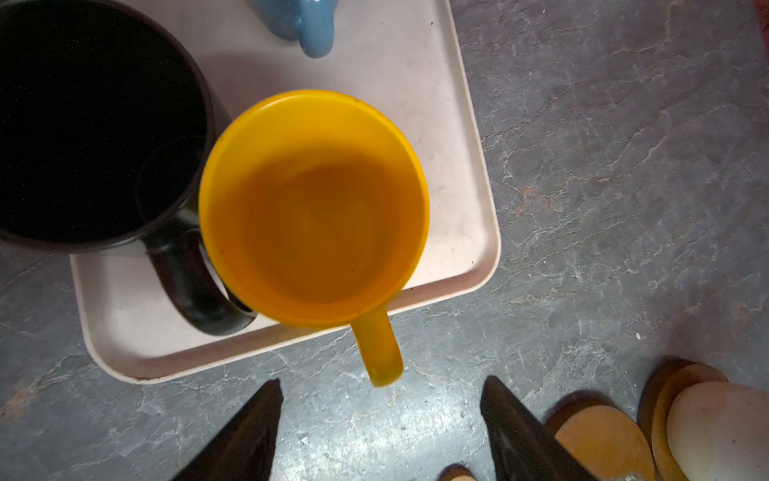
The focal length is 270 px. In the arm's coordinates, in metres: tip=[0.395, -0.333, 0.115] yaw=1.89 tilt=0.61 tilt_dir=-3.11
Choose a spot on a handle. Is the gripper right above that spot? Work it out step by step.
Handle: pixel (377, 346)
Where the gripper would land: (371, 377)
Offset right in the picture ≈ 0.002 m
Offset up in the picture ≈ 0.011 m
Picture right, in the arm's axes = (cos(yaw), sin(yaw)) = (cos(1.89), sin(1.89)) = (-0.314, 0.949)
Picture up, in the arm's axes = (-sin(yaw), cos(yaw)) = (-0.949, -0.314)
Move = offset right × picture right + offset up × picture up = 0.002 × (-0.314, 0.949) + 0.011 × (-0.949, -0.314) = (-0.011, -0.002) m
Target = tip + move = (0.395, -0.333) + (-0.011, -0.002) = (0.384, -0.335) m
Length of the move = √((-0.011)² + (-0.002)²) = 0.011 m
Lined up (within 0.02 m)? 0.011 < 0.02, so yes
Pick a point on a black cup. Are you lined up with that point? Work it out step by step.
Black cup: pixel (95, 124)
Where the gripper would land: (371, 377)
Offset right in the picture ≈ -0.127 m
Offset up in the picture ≈ 0.105 m
Picture right, in the arm's axes = (cos(yaw), sin(yaw)) = (cos(1.89), sin(1.89)) = (-0.314, 0.949)
Picture up, in the arm's axes = (-sin(yaw), cos(yaw)) = (-0.949, -0.314)
Move = offset right × picture right + offset up × picture up = -0.127 × (-0.314, 0.949) + 0.105 × (-0.949, -0.314) = (-0.060, -0.153) m
Target = tip + move = (0.395, -0.333) + (-0.060, -0.153) = (0.335, -0.486) m
Length of the move = √((-0.060)² + (-0.153)²) = 0.164 m
Lined up (within 0.02 m)? 0.164 ≥ 0.02, so no
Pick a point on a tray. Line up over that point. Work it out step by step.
Tray: pixel (479, 233)
Where the gripper would land: (371, 377)
Offset right in the picture ≈ 0.100 m
Offset up in the picture ≈ 0.068 m
Picture right, in the arm's axes = (cos(yaw), sin(yaw)) = (cos(1.89), sin(1.89)) = (-0.314, 0.949)
Picture up, in the arm's axes = (-sin(yaw), cos(yaw)) = (-0.949, -0.314)
Move = offset right × picture right + offset up × picture up = 0.100 × (-0.314, 0.949) + 0.068 × (-0.949, -0.314) = (-0.096, 0.074) m
Target = tip + move = (0.395, -0.333) + (-0.096, 0.074) = (0.299, -0.259) m
Length of the move = √((-0.096)² + 0.074²) = 0.121 m
Lined up before moving (within 0.02 m)? 0.121 ≥ 0.02, so no
